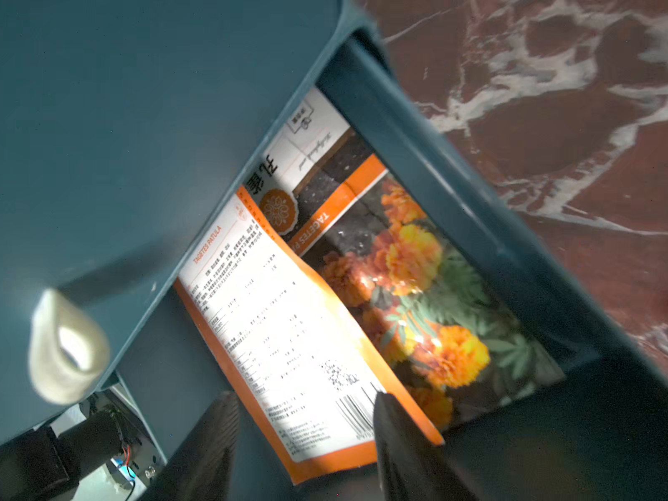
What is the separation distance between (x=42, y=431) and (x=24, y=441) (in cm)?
1.6

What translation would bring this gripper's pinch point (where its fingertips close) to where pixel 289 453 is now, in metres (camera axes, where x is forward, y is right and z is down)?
(0.086, -0.020, 0.073)

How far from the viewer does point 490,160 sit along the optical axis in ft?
0.626

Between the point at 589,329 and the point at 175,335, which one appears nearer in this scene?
the point at 589,329

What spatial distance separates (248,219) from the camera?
152mm

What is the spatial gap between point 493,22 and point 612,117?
8.3 centimetres

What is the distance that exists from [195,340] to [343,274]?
118mm

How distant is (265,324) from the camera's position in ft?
0.535

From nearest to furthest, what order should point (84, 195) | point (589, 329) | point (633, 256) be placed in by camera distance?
point (84, 195) → point (589, 329) → point (633, 256)

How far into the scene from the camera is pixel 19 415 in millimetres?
94

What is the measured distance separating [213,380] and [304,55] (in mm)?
187

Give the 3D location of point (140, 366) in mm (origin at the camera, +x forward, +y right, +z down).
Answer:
(150, -110, 62)

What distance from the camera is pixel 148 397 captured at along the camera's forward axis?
0.145 meters

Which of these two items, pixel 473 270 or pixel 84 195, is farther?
pixel 473 270

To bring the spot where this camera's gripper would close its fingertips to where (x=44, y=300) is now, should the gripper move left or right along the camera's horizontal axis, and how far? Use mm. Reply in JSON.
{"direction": "left", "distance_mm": 60}

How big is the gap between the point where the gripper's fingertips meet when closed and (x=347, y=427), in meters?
0.071

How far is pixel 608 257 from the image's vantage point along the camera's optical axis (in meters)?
0.176

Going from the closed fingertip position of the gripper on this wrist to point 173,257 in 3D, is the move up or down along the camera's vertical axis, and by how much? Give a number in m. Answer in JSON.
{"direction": "up", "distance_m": 0.047}

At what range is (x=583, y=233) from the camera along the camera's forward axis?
17.9cm

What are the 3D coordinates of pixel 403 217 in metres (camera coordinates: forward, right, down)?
(0.135, 0.031, -0.014)

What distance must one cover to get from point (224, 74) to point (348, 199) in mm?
88

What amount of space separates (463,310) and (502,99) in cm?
13.2

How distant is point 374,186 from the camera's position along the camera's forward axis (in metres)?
0.137

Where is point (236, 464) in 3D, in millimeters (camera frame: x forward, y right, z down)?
(165, -59, 120)

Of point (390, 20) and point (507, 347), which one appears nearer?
point (507, 347)

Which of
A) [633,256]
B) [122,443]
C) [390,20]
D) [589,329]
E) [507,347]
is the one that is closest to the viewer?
[589,329]

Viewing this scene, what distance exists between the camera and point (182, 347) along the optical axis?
177 millimetres
